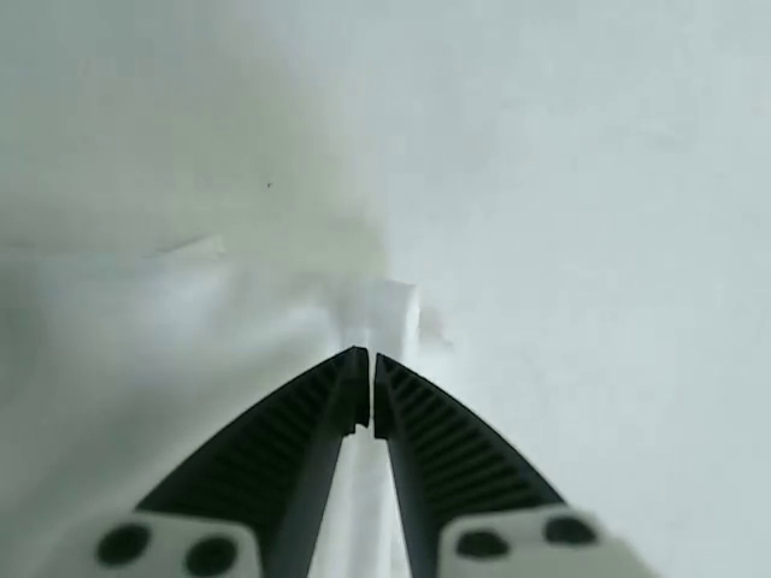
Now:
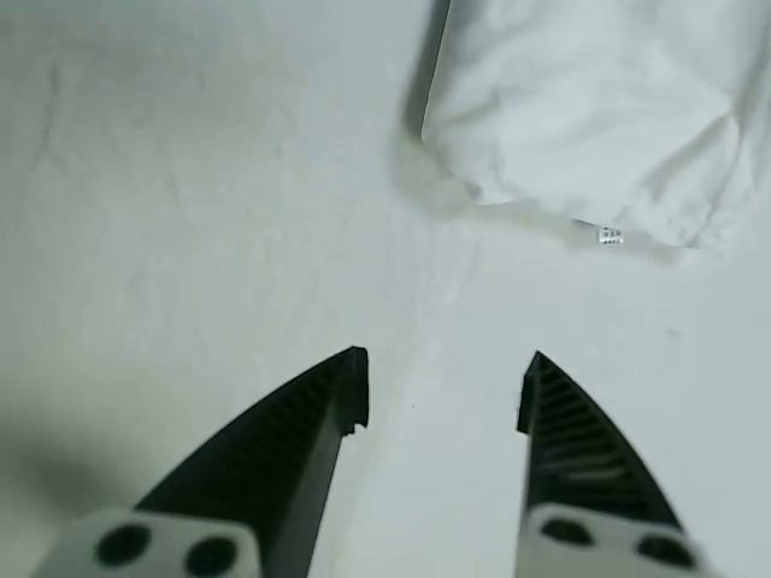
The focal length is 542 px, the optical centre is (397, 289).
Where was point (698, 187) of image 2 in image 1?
out of view
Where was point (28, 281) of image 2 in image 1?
out of view
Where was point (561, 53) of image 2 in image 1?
out of view
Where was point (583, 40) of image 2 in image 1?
out of view
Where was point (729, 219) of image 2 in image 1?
out of view
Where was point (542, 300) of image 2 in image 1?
out of view
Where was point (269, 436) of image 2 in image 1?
on the gripper
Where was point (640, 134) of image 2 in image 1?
out of view
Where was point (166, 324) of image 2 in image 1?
out of view
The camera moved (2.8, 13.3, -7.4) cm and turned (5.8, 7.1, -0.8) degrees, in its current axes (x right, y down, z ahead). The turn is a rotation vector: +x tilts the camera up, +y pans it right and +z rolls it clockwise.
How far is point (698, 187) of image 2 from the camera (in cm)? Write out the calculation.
Same point in image 1: out of view, so can't triangulate
Estimated depth ≈ 24.5 cm
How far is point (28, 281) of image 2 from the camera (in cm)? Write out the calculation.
Same point in image 1: out of view, so can't triangulate
Estimated depth ≈ 24.3 cm
